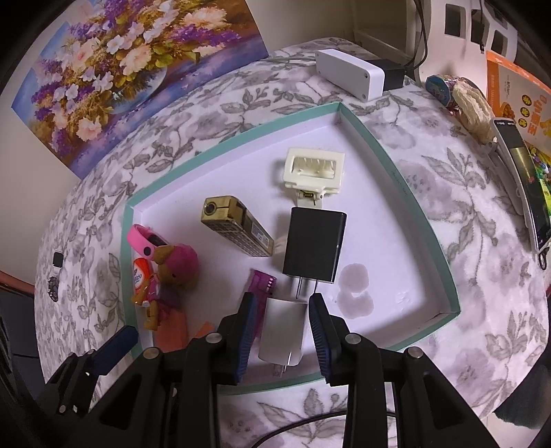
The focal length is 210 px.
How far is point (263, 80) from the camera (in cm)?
27.8
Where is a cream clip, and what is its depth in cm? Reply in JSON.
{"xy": [315, 169], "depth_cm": 16.9}
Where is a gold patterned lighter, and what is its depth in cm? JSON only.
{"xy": [238, 229], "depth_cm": 12.4}
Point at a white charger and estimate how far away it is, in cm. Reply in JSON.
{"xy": [282, 334], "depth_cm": 12.2}
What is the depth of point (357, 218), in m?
0.17
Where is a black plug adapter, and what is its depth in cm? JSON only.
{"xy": [315, 246], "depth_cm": 14.5}
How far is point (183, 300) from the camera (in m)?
0.19
